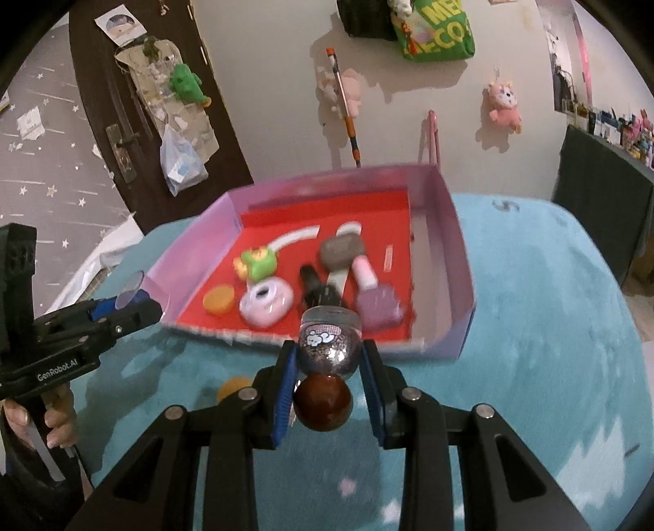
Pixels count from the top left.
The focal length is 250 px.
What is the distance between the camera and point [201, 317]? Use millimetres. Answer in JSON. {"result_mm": 258}
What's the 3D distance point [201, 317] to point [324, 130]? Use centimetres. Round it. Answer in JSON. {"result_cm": 118}
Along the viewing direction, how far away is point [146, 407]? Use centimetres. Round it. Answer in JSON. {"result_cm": 19}
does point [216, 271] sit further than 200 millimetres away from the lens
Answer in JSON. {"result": true}
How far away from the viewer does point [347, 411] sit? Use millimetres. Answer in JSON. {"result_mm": 96}
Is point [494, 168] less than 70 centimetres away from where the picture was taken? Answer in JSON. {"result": false}
